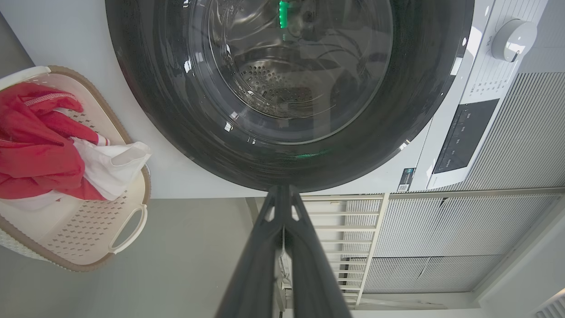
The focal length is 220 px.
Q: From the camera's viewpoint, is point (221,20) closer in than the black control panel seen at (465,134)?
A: yes
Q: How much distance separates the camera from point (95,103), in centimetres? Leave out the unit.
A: 39.4
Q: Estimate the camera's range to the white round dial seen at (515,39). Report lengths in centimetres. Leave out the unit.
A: 31.4
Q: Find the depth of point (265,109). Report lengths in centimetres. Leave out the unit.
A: 43.0
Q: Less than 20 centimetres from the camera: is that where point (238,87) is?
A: no
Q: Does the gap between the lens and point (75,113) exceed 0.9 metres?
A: no
